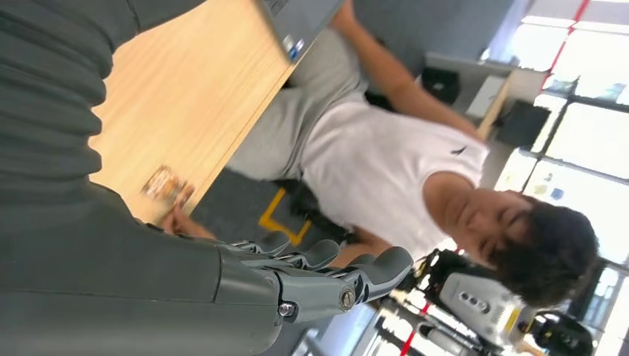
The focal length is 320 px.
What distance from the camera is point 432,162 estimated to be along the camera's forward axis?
793 millimetres

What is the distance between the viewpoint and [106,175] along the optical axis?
0.441 meters

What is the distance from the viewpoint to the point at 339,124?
38.35 inches

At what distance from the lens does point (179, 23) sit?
446 mm

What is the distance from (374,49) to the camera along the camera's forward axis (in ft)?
3.319
